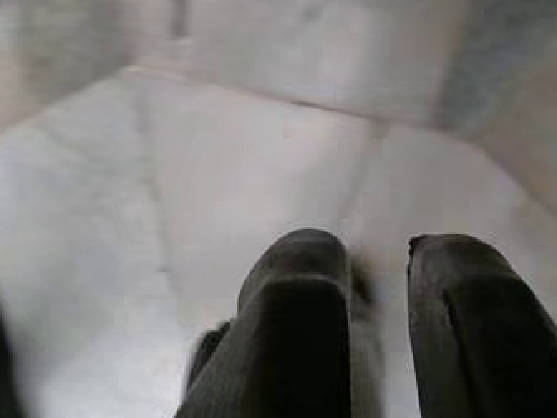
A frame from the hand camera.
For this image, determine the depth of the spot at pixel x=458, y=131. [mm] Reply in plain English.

The camera sees the spot at pixel x=458, y=131 at a depth of 656 millimetres.

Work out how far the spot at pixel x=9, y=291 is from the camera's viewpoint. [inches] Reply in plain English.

In camera coordinates, the spot at pixel x=9, y=291 has a depth of 26.0 inches.

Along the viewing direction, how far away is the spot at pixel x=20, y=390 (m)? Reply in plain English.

From where the picture was taken, the spot at pixel x=20, y=390 is about 0.669 metres away.

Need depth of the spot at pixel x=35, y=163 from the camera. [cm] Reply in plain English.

The z-distance from the camera to the spot at pixel x=35, y=163 is 65.1 centimetres.

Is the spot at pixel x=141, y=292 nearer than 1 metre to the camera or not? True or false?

True

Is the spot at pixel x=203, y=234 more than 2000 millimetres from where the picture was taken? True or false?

False

